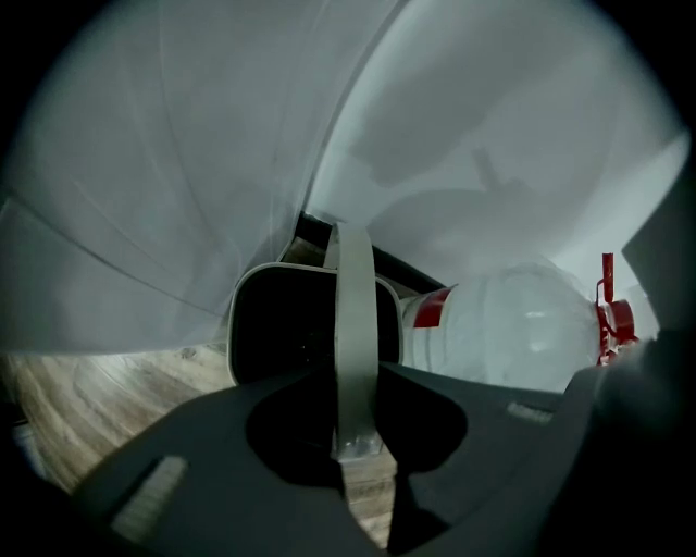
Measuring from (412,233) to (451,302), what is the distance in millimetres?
169

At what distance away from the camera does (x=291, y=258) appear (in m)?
0.394

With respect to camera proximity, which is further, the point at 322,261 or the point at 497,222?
the point at 322,261

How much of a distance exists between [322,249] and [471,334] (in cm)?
36.8

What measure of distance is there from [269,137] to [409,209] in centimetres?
25.9

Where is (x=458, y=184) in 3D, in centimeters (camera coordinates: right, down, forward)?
(16.9, -14.9, 20.8)

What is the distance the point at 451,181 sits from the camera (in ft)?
0.682

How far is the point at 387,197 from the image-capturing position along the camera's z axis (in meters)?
0.268

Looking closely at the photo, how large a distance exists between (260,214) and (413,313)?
0.932ft

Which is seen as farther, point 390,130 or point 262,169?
point 390,130

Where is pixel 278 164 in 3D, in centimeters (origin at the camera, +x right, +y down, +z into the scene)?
(-6.0, -9.7, 11.6)

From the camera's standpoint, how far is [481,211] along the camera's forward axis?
23.4cm

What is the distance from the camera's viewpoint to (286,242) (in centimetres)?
33.4

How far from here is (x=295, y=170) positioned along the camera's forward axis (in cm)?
15.6

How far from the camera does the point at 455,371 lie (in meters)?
0.195

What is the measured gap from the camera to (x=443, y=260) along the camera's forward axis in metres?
0.381

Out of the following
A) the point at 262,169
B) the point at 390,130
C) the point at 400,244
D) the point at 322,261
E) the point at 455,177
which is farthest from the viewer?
the point at 322,261

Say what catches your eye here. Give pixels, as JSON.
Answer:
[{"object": "bin", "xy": [285, 327]}]
